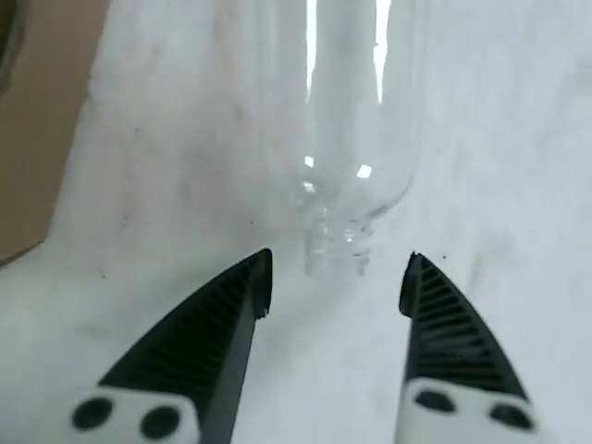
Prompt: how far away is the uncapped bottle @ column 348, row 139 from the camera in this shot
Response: approximately 14.6 cm

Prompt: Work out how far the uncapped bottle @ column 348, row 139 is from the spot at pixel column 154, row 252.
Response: approximately 7.6 cm

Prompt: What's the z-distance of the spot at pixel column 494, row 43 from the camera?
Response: approximately 15.0 cm

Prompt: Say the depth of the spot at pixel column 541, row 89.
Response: approximately 15.5 cm

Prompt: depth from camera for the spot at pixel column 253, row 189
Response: approximately 14.1 cm

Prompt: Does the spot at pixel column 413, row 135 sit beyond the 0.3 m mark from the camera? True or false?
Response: false

